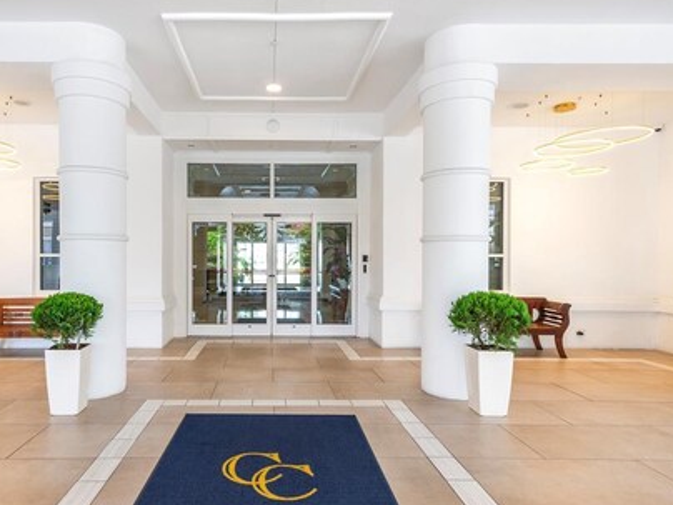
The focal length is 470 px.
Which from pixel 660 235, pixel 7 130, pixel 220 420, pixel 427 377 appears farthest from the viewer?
pixel 660 235

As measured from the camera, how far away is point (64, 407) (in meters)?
3.80

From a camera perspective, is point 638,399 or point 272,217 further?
point 272,217

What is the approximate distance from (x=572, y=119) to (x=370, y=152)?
3.05 meters

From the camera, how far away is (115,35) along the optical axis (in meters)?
4.52

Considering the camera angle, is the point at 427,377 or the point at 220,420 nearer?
the point at 220,420

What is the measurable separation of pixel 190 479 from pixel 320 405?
1831 mm

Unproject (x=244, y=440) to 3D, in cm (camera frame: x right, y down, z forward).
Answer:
(-71, 144, 347)

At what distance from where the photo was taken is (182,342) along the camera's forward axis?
7.51m

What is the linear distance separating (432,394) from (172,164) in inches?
224

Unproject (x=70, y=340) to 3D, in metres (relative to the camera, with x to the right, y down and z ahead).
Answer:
(-2.48, 0.82, 4.05)

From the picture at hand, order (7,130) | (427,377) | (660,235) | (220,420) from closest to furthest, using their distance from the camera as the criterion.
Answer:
(220,420)
(427,377)
(7,130)
(660,235)

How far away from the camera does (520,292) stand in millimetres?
8331

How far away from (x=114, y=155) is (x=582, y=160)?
7355 millimetres

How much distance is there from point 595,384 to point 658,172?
437 cm

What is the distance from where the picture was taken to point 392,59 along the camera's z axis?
5496 millimetres

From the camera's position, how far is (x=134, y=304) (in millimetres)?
6841

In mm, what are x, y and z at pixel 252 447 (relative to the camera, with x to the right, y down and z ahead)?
(-629, 1440, 3356)

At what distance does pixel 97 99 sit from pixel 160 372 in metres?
3.16

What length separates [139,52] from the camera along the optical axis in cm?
495

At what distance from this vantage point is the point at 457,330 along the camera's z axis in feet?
15.1

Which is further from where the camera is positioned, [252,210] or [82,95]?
[252,210]

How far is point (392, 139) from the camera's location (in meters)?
7.57
